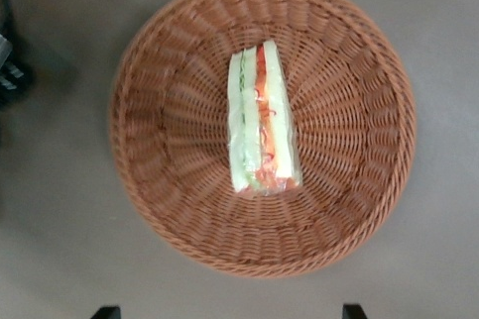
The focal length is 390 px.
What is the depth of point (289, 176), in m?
0.30
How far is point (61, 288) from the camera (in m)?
0.48
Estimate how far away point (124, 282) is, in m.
0.47
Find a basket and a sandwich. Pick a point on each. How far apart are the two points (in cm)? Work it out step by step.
Basket: at (362, 202), depth ≈ 40.0 cm
Sandwich: at (261, 118), depth ≈ 32.2 cm
Difference across the image ≈ 12.8 cm
Depth difference = 40.0 - 32.2 = 7.8 cm
Distance = √(difference across the image² + depth difference²) = √(12.8² + 7.8²) = 15.0 cm
